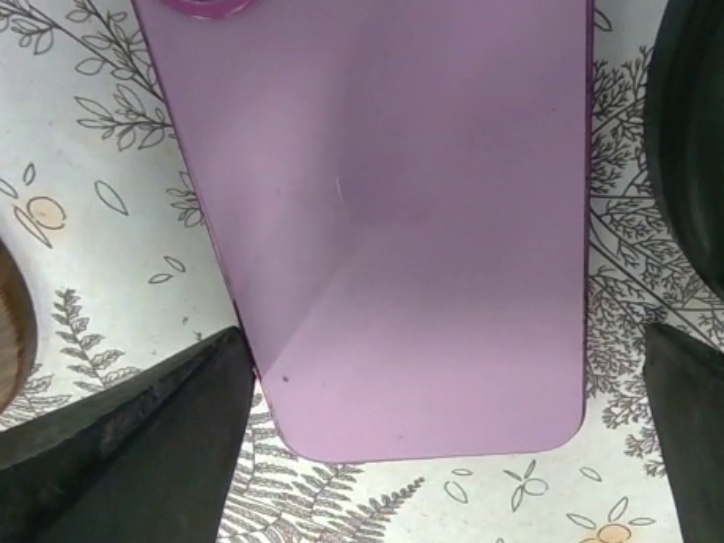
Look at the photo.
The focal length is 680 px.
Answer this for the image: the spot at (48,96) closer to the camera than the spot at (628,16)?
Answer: no
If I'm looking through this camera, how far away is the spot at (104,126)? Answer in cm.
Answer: 13.0 centimetres from the camera.
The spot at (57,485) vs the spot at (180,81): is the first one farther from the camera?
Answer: no
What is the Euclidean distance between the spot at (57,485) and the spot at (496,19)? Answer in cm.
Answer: Approximately 8.7 centimetres.
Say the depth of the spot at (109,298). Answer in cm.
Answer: Depth: 15.3 centimetres.
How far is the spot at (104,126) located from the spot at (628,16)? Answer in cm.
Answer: roughly 9.4 centimetres
